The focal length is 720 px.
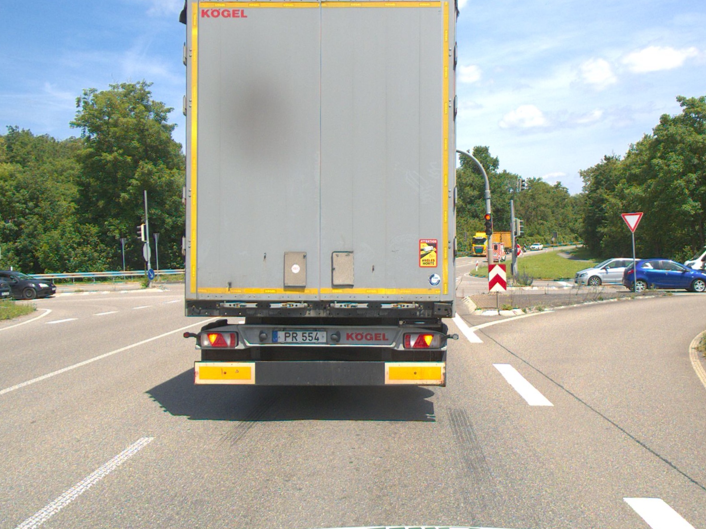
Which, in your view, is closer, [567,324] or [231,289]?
[231,289]

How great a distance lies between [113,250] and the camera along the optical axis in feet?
182

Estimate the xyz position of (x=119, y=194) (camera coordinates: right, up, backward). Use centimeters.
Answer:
(-1754, 500, -5504)

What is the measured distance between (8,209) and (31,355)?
54.4 metres

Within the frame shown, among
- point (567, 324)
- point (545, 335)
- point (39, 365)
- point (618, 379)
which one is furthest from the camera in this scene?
point (567, 324)

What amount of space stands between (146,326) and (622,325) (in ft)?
37.4

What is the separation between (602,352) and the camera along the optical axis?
38.7ft

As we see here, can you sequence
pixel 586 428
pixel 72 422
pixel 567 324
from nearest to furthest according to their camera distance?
pixel 586 428 < pixel 72 422 < pixel 567 324

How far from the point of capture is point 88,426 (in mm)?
6893

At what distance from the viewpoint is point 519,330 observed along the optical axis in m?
15.9

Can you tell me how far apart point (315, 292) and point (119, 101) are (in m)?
51.3

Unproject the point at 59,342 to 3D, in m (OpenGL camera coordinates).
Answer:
(-5.76, -1.45, -14.42)

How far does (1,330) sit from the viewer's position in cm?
1687

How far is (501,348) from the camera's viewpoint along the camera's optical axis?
12.6 meters

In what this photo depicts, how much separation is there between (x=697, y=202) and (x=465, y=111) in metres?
48.5

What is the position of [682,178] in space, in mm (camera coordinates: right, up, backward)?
(23065, 5775, -49407)

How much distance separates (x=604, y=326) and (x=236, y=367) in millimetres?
11812

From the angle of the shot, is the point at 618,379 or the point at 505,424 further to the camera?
the point at 618,379

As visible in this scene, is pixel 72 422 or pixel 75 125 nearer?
pixel 72 422

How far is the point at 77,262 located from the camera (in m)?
54.2

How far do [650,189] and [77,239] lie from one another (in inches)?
1681

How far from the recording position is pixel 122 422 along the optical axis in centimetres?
700

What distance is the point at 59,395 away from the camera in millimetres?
8445
